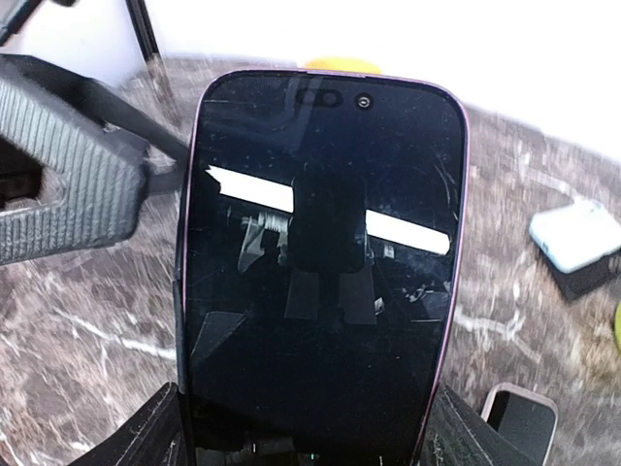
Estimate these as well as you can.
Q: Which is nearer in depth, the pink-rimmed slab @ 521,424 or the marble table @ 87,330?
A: the pink-rimmed slab
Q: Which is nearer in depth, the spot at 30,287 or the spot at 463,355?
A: the spot at 463,355
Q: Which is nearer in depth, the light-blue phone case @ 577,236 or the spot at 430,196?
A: the spot at 430,196
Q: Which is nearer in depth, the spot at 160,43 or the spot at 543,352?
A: the spot at 543,352
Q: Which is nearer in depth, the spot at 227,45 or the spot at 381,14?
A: the spot at 381,14
